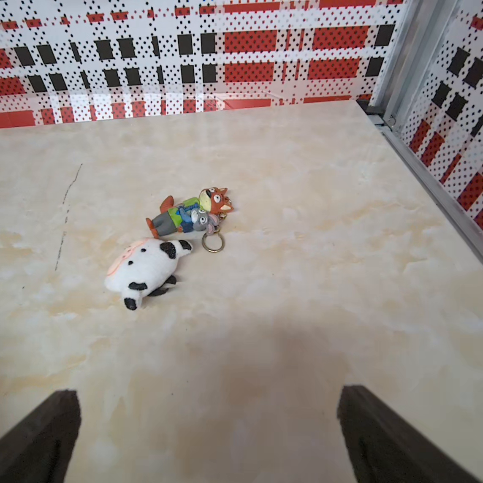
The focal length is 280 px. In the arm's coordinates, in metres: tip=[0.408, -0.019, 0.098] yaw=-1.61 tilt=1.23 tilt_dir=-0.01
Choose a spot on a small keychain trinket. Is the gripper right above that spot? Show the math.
Small keychain trinket: pixel (201, 212)
Going straight down, the gripper lands at: (213, 463)
Error right in the picture ≈ -0.008 m
Error up in the picture ≈ 0.171 m
Picture right, in the arm's axes = (cos(yaw), sin(yaw)) = (cos(-1.61), sin(-1.61)) = (-0.039, -0.999)
Picture up, in the arm's axes = (-sin(yaw), cos(yaw)) = (0.999, -0.039)
Move = error right × picture right + error up × picture up = -0.008 × (-0.039, -0.999) + 0.171 × (0.999, -0.039) = (0.171, 0.001) m
Goal = tip + move = (0.408, -0.019) + (0.171, 0.001) = (0.579, -0.018) m
Distance to move = √(0.171² + 0.001²) = 0.171 m
Lined up (within 0.02 m)? 0.171 ≥ 0.02, so no
